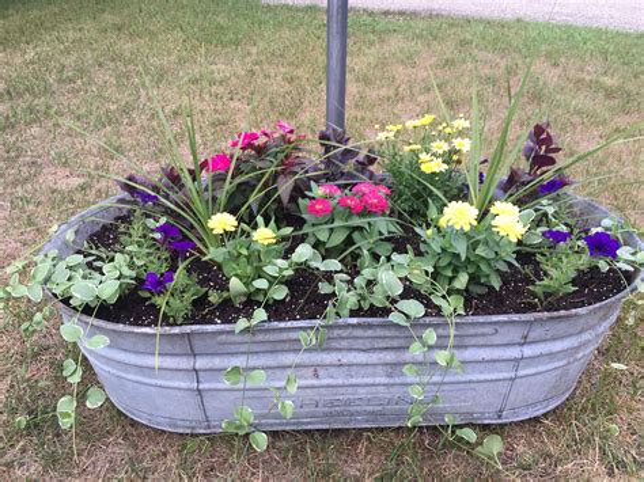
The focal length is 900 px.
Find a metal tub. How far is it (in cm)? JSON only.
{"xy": [341, 365], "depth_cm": 169.8}
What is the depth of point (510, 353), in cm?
168.0
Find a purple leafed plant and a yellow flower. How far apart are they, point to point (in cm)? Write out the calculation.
Purple leafed plant: at (535, 159), depth ≈ 199.1 cm
Yellow flower: at (459, 216), depth ≈ 163.8 cm
Difference in the image plane ≈ 26.1 cm
Depth difference = 199.1 - 163.8 = 35.3 cm
Distance = √(difference in the image plane² + depth difference²) = √(26.1² + 35.3²) = 43.9 cm
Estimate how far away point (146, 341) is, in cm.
162.9
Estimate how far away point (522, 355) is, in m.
1.680
